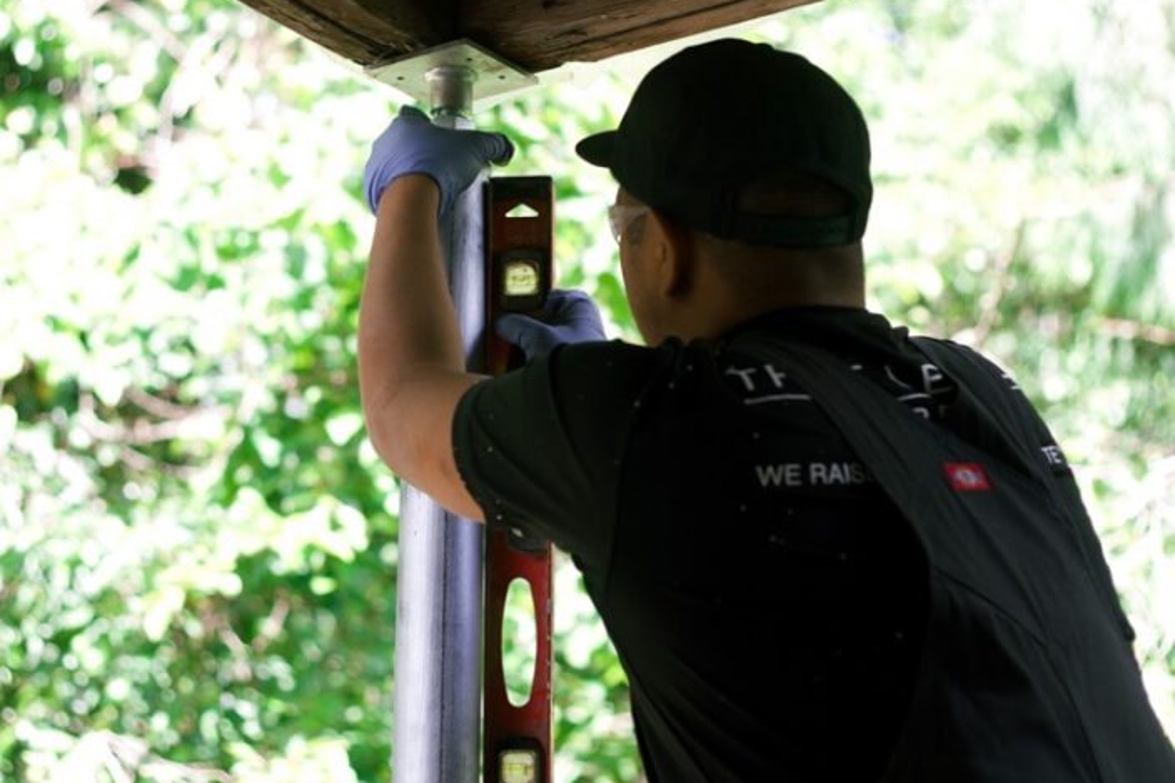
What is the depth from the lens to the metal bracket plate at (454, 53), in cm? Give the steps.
Edges: (371, 78), (536, 74)
Actual span across the line of sight: about 23.6 cm
Apparent span = sqrt((536 - 371)^2 + (78 - 74)^2) = 165 px
Focal length: about 1560 px
Depth = focal length * actual span / apparent span = 1560 * 23.6 / 165 = 223.1 cm
